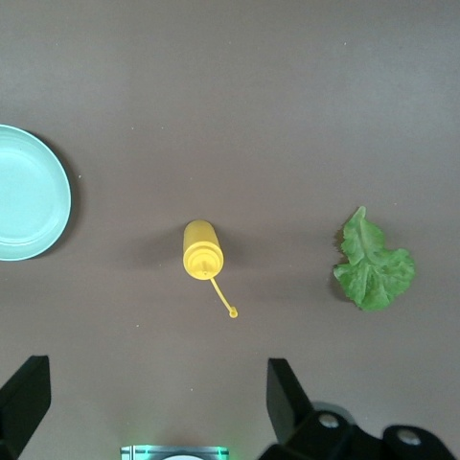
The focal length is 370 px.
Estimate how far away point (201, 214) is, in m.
0.56
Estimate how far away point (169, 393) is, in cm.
64.2
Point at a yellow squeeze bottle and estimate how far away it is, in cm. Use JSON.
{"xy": [204, 259], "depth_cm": 42.6}
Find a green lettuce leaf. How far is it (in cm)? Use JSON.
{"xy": [377, 273], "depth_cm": 57.3}
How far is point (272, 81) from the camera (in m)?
0.52
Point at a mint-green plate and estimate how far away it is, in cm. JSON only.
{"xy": [2, 192], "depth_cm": 55.0}
